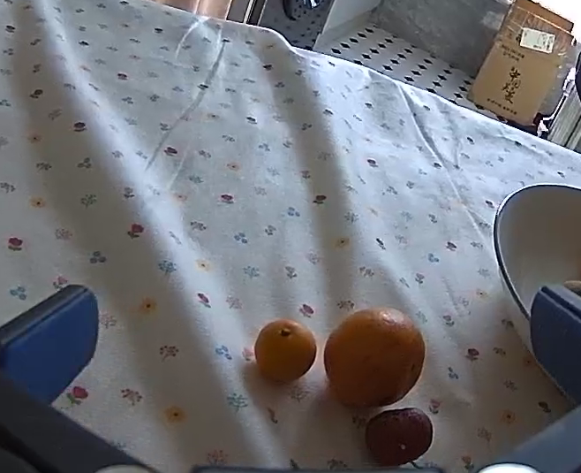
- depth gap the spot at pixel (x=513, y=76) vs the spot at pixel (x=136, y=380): 7.0 ft.
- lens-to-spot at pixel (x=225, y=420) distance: 0.8 ft.
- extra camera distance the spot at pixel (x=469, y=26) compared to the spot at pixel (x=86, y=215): 7.7 ft.
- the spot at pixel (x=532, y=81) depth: 7.8 ft.
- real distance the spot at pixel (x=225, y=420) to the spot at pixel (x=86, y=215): 0.4 ft.
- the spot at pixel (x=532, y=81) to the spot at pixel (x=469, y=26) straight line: 1.4 ft.
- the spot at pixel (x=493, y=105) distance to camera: 8.1 ft.
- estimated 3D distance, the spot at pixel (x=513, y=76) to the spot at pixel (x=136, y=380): 8.0 ft.
